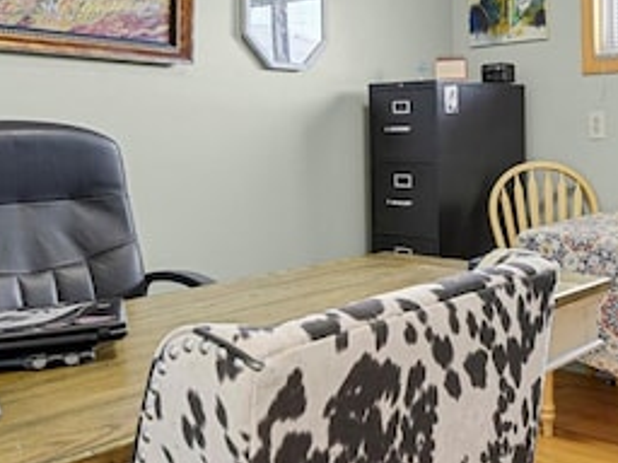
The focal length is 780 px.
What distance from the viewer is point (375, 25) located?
3442 mm

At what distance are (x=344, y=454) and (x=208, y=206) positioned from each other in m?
2.29

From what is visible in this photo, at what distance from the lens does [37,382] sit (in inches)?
46.9

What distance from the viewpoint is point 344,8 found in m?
3.31

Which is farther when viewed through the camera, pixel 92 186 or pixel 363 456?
pixel 92 186

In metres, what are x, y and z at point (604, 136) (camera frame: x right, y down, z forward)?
(1.29, -0.41, 3.21)

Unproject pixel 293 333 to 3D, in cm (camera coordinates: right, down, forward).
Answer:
(-1, 8, 66)

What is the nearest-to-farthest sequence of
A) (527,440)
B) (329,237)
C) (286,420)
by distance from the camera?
(286,420), (527,440), (329,237)

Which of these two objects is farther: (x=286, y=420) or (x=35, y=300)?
(x=35, y=300)

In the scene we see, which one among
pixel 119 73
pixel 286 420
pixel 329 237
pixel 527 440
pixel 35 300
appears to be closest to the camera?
pixel 286 420

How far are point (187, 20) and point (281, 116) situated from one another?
55 cm

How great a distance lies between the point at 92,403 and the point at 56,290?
0.91 m

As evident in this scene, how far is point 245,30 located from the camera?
2.99 meters

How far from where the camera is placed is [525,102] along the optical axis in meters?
3.48

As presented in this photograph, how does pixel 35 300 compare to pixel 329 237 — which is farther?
pixel 329 237

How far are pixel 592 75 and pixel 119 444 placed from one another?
2843mm

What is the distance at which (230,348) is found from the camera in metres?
0.66

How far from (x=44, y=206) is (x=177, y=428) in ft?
4.45

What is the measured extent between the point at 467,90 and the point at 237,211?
1.04 metres

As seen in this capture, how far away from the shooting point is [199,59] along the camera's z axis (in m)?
2.90

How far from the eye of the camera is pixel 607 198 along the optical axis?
322cm

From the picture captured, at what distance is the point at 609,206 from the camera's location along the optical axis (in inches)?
127

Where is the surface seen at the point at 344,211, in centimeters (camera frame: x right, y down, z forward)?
(16, -9, 340)
